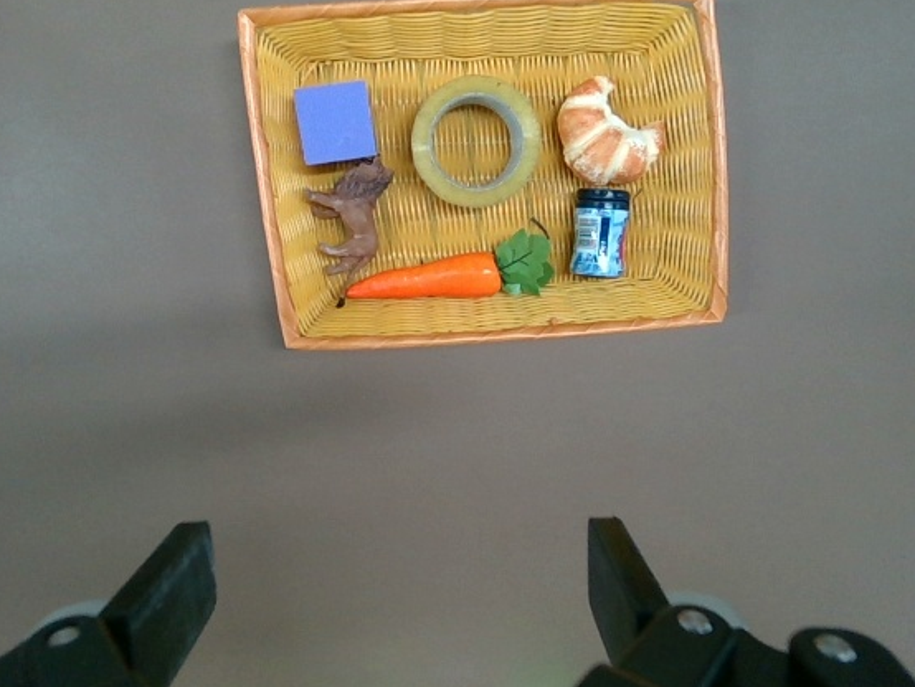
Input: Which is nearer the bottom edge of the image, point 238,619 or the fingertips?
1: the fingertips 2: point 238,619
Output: 2
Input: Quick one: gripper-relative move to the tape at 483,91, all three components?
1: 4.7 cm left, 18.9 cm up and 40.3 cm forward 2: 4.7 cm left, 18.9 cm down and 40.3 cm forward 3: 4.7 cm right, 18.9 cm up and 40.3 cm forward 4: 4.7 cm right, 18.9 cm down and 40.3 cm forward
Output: 3
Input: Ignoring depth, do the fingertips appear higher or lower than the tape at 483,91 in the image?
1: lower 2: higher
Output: 1
